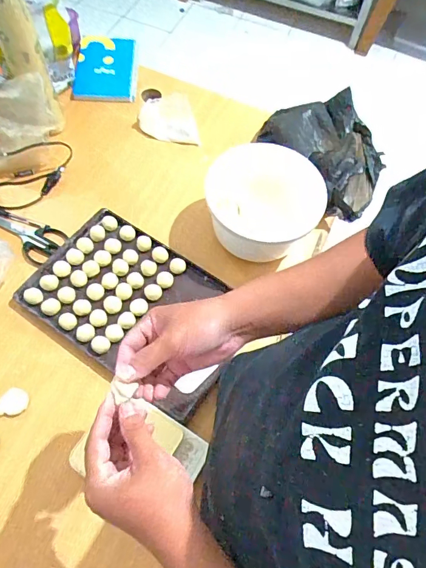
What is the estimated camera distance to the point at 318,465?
239 mm

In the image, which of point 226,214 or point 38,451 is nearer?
point 38,451

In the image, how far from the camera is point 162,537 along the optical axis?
314mm

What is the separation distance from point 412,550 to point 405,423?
5.6cm

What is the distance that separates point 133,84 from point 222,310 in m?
0.791

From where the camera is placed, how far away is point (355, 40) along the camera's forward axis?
2.172m

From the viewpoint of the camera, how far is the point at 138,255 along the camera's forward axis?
0.747m

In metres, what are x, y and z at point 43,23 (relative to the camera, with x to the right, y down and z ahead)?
(-0.336, -0.518, 0.792)

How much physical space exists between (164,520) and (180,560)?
0.030 meters

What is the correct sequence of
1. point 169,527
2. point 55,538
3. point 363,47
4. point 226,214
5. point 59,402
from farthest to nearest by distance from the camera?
point 363,47, point 226,214, point 59,402, point 55,538, point 169,527

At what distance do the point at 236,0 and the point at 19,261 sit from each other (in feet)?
7.551

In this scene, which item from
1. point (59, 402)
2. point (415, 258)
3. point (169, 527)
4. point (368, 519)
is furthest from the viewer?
point (59, 402)

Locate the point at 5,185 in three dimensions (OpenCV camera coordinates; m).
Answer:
(-0.429, -0.203, 0.823)

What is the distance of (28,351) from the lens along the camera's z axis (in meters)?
0.673

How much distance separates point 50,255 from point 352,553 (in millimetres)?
695

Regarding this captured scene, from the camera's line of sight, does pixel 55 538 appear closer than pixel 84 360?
Yes

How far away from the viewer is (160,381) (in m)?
0.423

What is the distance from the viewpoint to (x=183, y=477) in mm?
343

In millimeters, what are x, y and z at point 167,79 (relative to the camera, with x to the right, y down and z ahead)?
(-112, -501, 974)

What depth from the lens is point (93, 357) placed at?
0.667 meters

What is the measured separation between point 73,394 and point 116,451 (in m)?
0.283

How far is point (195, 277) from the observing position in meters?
0.747

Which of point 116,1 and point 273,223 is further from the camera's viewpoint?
point 116,1
